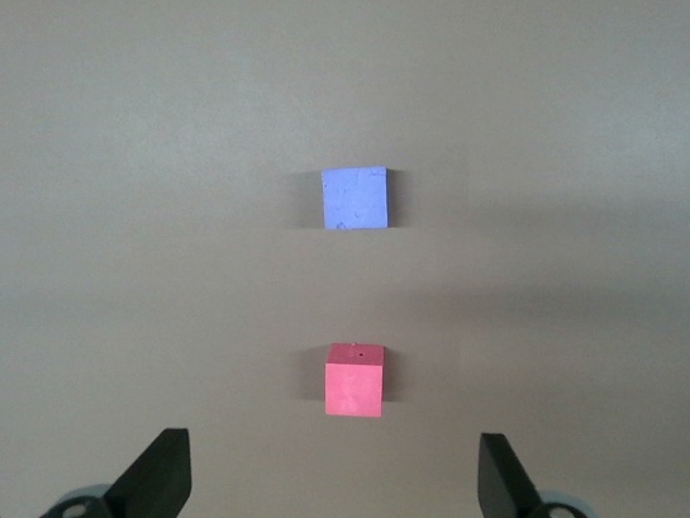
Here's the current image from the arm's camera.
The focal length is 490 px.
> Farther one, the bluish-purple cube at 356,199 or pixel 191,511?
Pixel 191,511
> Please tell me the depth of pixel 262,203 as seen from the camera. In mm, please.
Roughly 548 mm
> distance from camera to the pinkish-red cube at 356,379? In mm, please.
Roughly 515 mm
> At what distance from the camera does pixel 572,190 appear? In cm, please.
Roughly 51.6 cm
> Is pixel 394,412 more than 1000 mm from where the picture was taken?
No
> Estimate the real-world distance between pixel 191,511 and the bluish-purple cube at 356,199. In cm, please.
Roughly 46.2 cm
